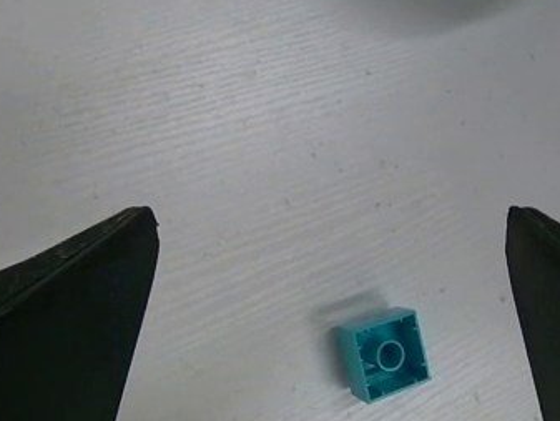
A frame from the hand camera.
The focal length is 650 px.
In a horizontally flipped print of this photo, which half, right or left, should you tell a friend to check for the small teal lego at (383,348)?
left
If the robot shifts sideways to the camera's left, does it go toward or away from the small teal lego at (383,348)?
away from
